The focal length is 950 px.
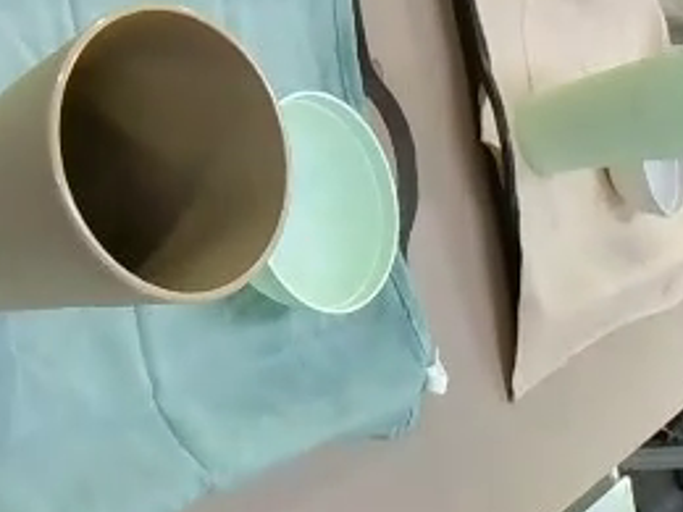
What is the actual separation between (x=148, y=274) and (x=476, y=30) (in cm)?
42.8

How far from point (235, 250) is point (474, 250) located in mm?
402

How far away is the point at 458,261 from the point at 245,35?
23.7 centimetres

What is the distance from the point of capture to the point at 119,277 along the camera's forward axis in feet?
0.815

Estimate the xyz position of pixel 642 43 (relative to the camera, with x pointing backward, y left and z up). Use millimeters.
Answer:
(-976, -319, 234)

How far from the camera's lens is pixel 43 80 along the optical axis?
24.5cm

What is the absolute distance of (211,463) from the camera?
442mm

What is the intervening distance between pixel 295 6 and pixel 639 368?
20.46 inches

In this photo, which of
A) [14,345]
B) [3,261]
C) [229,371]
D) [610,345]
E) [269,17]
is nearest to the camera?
[3,261]

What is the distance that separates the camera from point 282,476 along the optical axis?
508 millimetres

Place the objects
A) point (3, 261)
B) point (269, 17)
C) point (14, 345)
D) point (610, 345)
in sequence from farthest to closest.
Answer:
point (610, 345)
point (269, 17)
point (14, 345)
point (3, 261)

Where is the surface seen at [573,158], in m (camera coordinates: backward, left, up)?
(-0.726, -0.180, 0.077)

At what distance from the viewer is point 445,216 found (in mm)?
657

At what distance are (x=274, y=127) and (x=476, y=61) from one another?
1.449 ft

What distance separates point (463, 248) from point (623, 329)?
26.8 cm

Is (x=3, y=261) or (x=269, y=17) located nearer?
(x=3, y=261)

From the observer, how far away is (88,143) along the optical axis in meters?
0.339

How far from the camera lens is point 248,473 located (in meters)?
0.450

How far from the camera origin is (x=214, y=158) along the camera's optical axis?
1.035 ft

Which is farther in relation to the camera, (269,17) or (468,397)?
(468,397)

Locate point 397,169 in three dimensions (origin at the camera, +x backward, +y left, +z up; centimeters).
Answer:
(-57.3, -3.3, 5.2)

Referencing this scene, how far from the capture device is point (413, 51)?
0.655m
